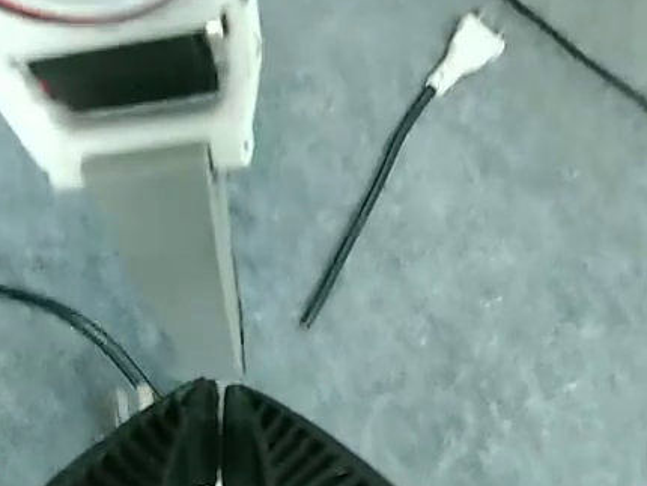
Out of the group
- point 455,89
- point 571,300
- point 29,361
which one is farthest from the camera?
point 455,89

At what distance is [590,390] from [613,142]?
0.126 m

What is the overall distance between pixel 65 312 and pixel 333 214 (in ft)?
0.378

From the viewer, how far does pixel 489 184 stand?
314mm

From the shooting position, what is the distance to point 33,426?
23.2 cm

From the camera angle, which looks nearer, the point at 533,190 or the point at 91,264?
the point at 91,264

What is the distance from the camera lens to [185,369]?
250 mm

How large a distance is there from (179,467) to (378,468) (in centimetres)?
16.3

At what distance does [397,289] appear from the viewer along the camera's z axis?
0.925 feet

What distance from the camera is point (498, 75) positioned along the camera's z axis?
339 millimetres

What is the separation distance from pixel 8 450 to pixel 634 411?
0.800 ft

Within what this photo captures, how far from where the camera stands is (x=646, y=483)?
0.274 m

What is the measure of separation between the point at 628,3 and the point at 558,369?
0.211 m

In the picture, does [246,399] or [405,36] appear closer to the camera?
[246,399]

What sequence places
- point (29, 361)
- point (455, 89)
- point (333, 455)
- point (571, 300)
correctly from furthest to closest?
point (455, 89) > point (571, 300) > point (29, 361) > point (333, 455)

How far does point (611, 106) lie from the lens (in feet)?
1.144

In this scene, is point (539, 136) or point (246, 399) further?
point (539, 136)

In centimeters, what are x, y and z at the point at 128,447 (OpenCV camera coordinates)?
(-3.0, 3.2, 10.2)

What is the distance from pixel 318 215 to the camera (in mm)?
287

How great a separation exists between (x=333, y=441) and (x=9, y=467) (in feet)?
0.544

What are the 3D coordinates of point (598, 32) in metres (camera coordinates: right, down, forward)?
(0.141, -0.108, 0.366)

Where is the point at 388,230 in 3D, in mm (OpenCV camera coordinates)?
(28, -5, 292)

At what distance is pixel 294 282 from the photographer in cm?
27.3
